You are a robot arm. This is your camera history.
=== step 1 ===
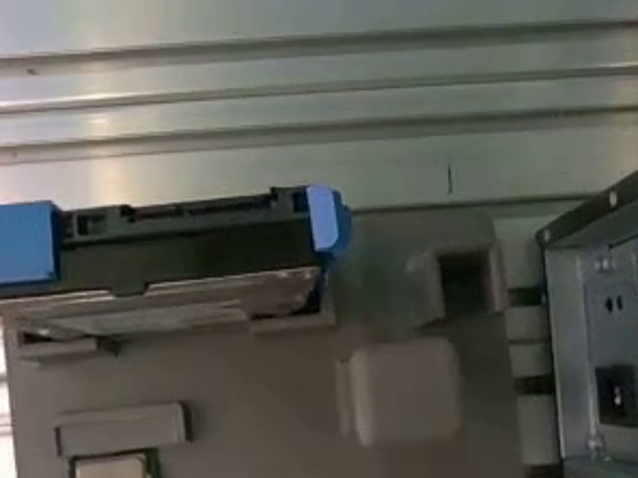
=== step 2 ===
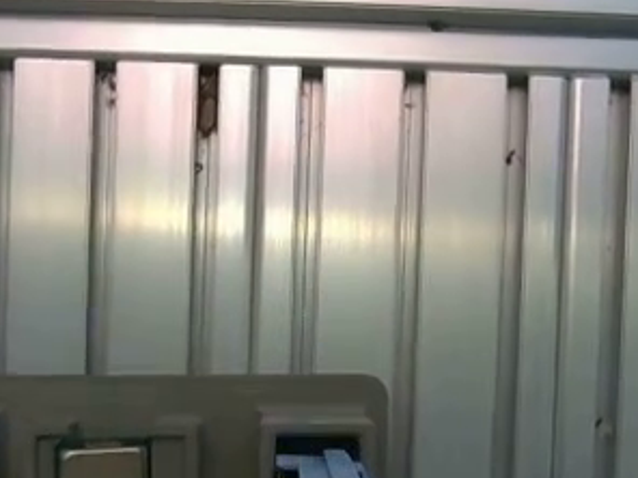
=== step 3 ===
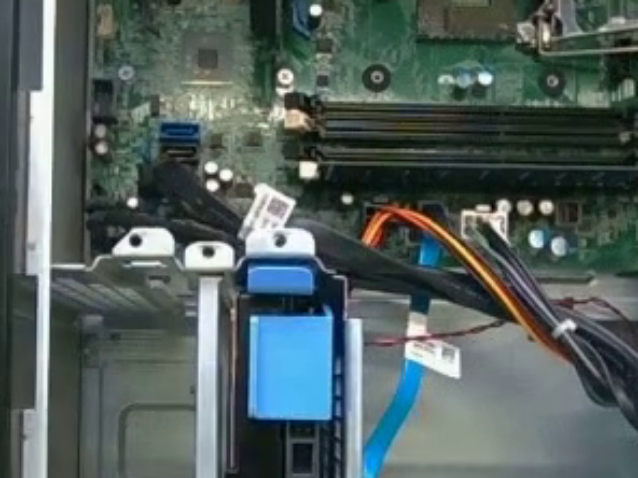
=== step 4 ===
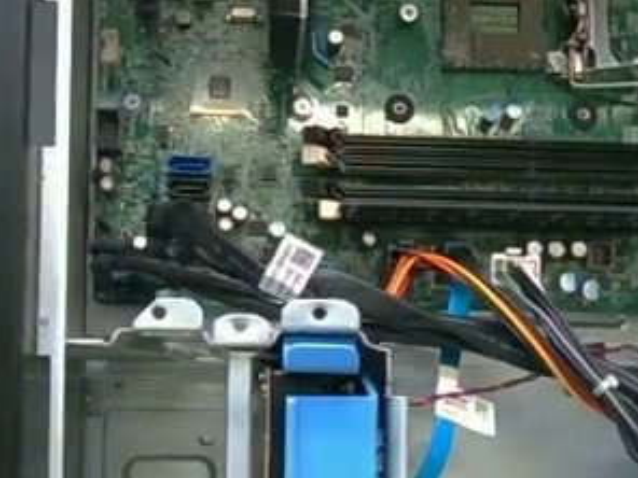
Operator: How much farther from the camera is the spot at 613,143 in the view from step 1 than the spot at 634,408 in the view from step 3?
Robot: 11.4 cm
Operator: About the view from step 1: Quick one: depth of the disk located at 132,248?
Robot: 22.3 cm
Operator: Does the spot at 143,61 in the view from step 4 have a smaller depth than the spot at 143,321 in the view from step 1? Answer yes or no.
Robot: no
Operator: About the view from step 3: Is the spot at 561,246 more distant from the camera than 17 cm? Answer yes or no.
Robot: yes
